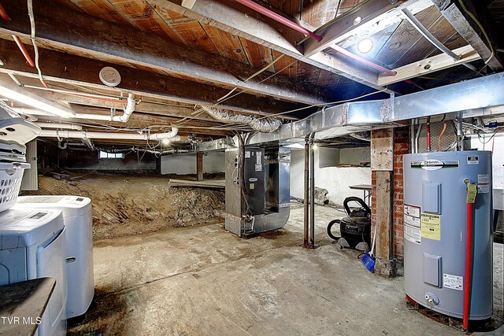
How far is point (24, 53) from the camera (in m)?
1.29
